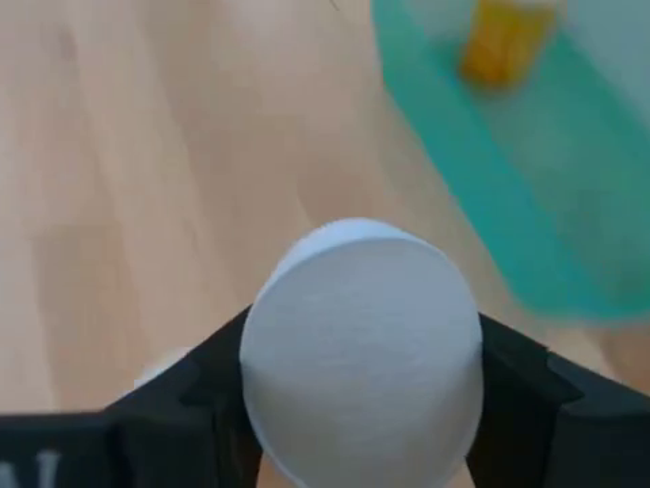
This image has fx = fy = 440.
Query: Can you tell me which is farther away, the medicine bottle at (359, 358) or the point at (401, 224)?
Result: the point at (401, 224)
Query: How far does the point at (272, 205) lie from the point of view of this shot, in centimeters?
Result: about 21.8 cm
Query: Find the distance between the point at (573, 300) and the point at (401, 224). (Unit: centimeters)
Result: about 8.1 cm
